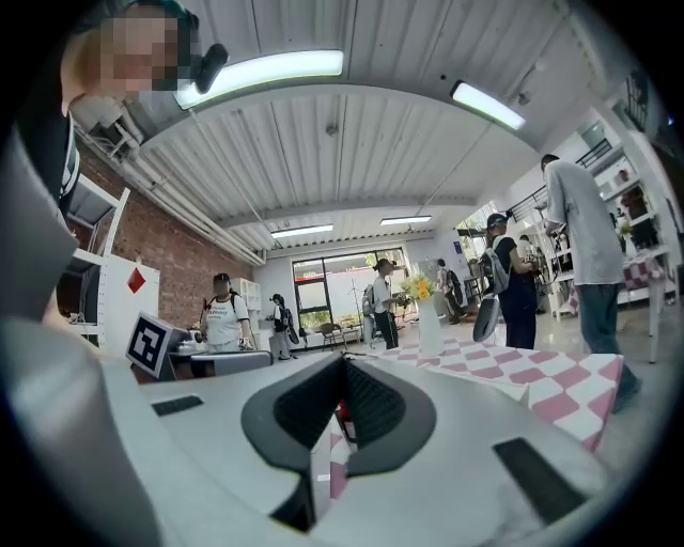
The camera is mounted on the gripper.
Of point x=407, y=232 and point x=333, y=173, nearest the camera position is point x=333, y=173.
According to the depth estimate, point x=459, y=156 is 6.5 ft from the camera.
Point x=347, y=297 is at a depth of 13.9 ft.
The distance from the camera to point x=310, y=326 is 13.4 ft.
